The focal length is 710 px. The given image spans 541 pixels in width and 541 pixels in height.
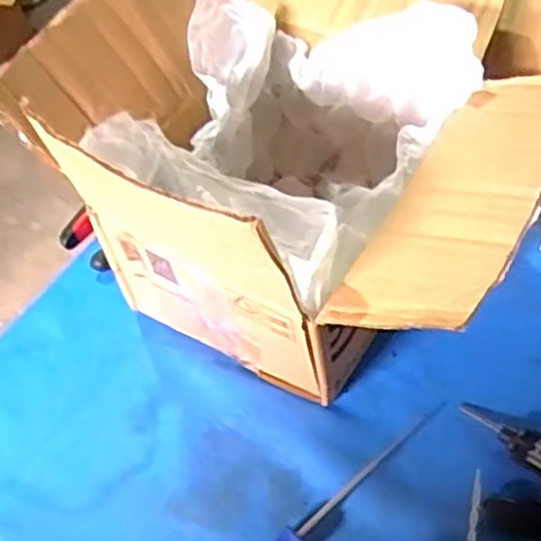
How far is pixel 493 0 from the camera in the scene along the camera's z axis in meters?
0.459

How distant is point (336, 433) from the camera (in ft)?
1.363

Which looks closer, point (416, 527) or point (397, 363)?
point (416, 527)

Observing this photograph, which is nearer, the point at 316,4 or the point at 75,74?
the point at 75,74

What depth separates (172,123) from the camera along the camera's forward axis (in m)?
0.458

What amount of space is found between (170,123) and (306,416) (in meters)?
0.195

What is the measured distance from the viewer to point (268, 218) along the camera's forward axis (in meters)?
0.355

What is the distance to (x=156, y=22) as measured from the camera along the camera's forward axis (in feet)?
1.475

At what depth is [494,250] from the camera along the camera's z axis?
1.085 feet

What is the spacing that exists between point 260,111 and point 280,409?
217mm

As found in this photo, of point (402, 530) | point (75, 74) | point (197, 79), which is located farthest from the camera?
point (197, 79)

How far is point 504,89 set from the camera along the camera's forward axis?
41.7cm

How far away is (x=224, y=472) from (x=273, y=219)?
0.503 ft

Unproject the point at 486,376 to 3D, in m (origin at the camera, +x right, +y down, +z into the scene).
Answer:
(0.134, 0.065, 0.427)

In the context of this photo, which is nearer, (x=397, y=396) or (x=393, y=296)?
(x=393, y=296)

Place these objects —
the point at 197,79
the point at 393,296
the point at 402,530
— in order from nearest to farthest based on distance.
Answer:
the point at 393,296 < the point at 402,530 < the point at 197,79

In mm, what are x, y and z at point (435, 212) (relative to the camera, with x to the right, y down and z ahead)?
(86, -30, 370)

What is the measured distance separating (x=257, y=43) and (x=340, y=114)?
2.83 inches

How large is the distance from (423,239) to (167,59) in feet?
0.644

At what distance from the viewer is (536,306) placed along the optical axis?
1.481ft

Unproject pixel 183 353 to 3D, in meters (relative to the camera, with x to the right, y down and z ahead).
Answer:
(-0.056, 0.054, 0.468)

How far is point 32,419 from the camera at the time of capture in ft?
1.473

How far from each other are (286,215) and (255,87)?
16.3cm
